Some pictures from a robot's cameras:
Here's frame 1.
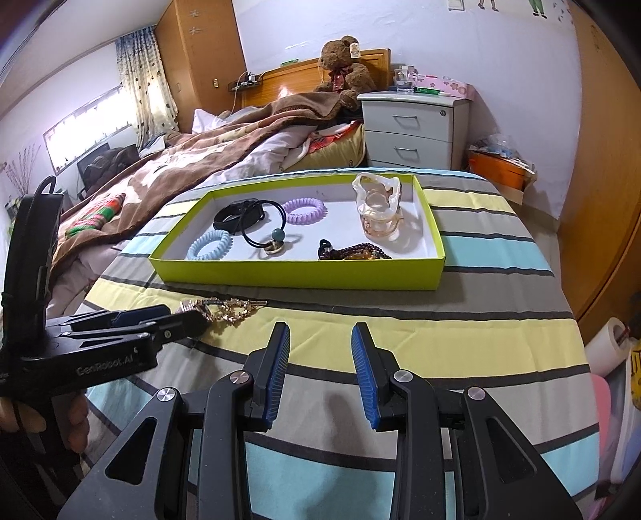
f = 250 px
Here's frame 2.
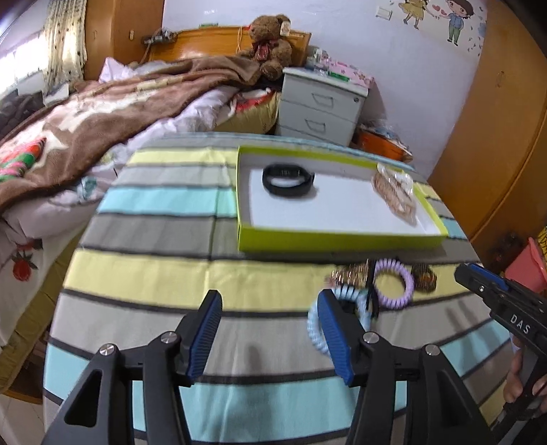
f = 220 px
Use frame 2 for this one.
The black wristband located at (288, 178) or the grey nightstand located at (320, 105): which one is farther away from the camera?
The grey nightstand is further away.
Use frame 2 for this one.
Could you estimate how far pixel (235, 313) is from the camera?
It's roughly 6.1 inches from the lens.
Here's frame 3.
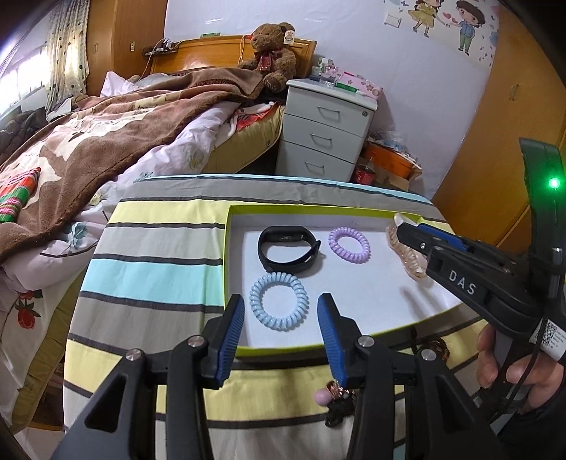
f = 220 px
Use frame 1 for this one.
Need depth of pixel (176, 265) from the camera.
8.0 inches.
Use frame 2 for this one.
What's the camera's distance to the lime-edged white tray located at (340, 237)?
It's roughly 7.7 inches from the lens.
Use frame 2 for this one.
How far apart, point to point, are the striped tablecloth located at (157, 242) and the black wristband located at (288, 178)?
Approximately 7.1 inches.
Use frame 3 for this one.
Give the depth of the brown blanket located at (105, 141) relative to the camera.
I'd estimate 16.6 inches.
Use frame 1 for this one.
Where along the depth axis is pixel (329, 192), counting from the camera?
It's roughly 11.4 inches from the lens.
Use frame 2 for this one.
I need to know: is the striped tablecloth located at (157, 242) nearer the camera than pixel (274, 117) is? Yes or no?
yes
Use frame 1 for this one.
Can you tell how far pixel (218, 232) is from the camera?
Estimated at 10.4 inches.
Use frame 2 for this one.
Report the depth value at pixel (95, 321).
Pixel (95, 321) sits about 4.8 inches away.
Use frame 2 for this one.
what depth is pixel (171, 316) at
Somewhere near 5.6 inches.
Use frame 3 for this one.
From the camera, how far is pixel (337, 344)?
About 3.1 inches from the camera.
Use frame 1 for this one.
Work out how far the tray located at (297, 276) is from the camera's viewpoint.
That's 7.3 inches.
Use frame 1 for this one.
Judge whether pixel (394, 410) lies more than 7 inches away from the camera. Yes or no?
no
